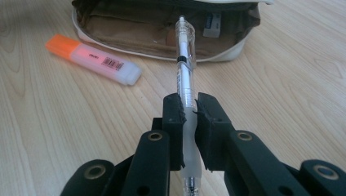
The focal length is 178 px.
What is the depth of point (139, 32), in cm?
21.7
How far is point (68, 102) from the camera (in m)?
0.184
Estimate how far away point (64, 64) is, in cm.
21.0
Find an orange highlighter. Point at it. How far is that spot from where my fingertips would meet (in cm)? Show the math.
Where the fingertips would meet: pixel (186, 108), depth ≈ 11.2 cm
Orange highlighter: pixel (94, 59), depth ≈ 19.1 cm
Ahead = object depth − fingertip depth = 19.1 − 11.2 = 7.9 cm
Right of the fingertips ≈ -9.4 cm
Down from the fingertips ≈ -4.8 cm
Straight-line distance = √(ahead² + right² + down²) = √(7.9² + (-9.4)² + (-4.8)²) = 13.2 cm
